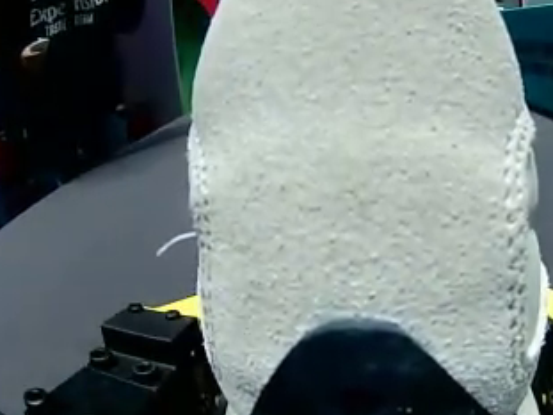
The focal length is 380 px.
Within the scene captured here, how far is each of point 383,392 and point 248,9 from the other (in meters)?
0.067

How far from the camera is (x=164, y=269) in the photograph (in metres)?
0.213

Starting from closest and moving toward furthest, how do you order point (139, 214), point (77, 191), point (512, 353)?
point (512, 353), point (139, 214), point (77, 191)

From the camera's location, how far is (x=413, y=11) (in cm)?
5.4

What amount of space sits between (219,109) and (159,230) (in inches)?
8.53

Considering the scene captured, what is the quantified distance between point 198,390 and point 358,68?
0.078m

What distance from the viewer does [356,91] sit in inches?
2.24

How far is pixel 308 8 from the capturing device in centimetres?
5.8

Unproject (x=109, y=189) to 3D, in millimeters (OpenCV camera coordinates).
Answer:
(-181, -13, 377)

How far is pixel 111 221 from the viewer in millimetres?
294

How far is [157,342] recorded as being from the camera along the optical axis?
3.04 inches

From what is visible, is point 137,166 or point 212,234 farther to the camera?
point 137,166

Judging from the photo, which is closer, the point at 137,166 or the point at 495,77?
the point at 495,77

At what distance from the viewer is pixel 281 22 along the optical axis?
0.060 meters

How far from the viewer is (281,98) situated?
6.1cm

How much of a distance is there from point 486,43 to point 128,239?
0.841 feet

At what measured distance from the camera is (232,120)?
0.212 feet

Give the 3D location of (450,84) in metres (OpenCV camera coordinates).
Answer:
(0.028, -0.020, 0.053)

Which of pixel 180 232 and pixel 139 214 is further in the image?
pixel 139 214

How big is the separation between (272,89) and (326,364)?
4.5 cm

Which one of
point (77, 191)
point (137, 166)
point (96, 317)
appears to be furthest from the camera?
point (137, 166)

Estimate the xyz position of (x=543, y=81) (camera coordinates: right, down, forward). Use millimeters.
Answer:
(327, -154, 363)

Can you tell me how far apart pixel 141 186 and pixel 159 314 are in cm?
30.7
